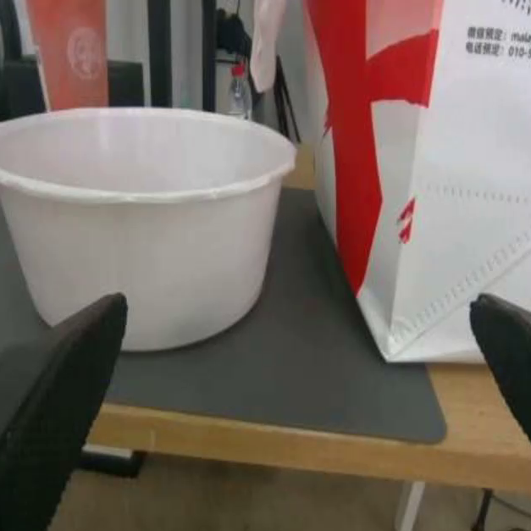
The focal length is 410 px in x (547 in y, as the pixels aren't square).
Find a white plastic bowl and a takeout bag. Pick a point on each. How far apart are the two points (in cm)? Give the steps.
White plastic bowl: at (135, 221), depth: about 22.4 cm
Takeout bag: at (500, 161), depth: about 24.0 cm
Difference across the image: about 21.1 cm
Depth difference = 24.0 - 22.4 = 1.6 cm
Distance = sqrt(difference across the image^2 + depth difference^2) = sqrt(21.1^2 + 1.6^2) = 21.2 cm
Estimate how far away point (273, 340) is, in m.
0.298
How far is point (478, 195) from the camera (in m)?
0.246
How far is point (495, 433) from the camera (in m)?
0.238
